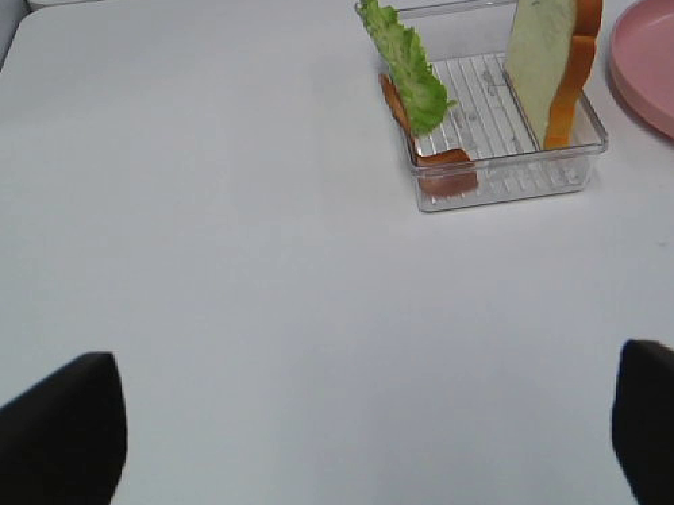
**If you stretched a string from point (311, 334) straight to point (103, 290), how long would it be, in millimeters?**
I get 145 mm.

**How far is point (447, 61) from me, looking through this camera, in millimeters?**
It's roughly 574 mm from the lens.

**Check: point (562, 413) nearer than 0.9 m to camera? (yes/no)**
Yes.

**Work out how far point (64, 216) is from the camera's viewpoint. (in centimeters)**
Approximately 49.7 cm.

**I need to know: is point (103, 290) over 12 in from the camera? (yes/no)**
Yes.

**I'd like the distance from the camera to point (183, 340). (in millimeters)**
The depth is 422 mm.

